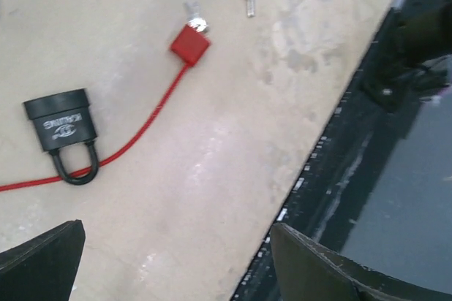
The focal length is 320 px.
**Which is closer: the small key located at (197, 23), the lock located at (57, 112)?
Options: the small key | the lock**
the lock

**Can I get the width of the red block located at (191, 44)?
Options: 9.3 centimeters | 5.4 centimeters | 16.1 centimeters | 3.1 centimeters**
3.1 centimeters

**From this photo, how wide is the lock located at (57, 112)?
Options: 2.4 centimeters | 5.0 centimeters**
5.0 centimeters

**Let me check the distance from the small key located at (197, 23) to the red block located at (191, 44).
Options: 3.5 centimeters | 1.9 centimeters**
3.5 centimeters

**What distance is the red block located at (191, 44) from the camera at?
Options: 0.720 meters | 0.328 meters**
0.328 meters

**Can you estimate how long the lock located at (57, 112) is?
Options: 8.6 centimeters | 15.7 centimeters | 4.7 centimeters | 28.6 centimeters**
8.6 centimeters

